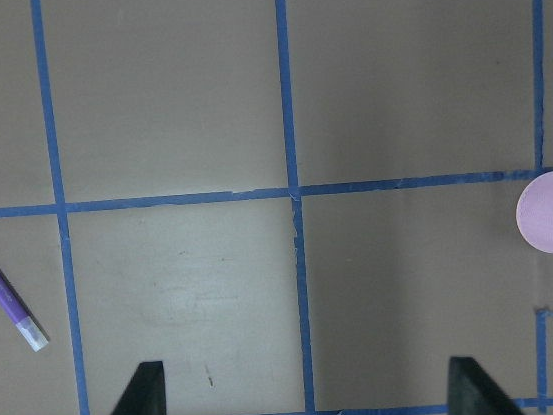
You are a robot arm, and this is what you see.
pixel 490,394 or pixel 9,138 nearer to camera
Pixel 490,394 is in front.
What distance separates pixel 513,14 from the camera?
About 44.5 cm from the camera.
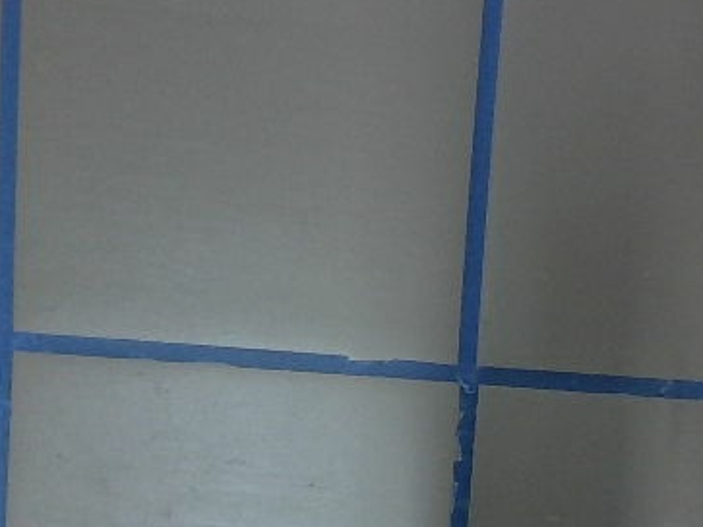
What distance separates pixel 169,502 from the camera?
About 47.7 cm from the camera.
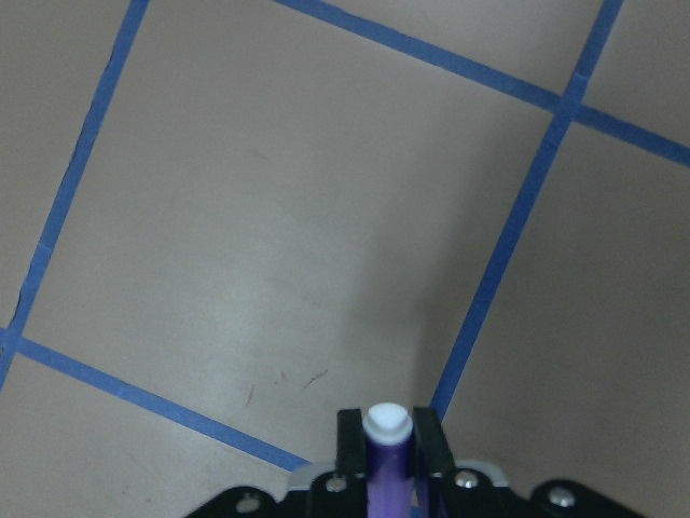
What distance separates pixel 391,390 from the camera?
About 28.0 cm from the camera.
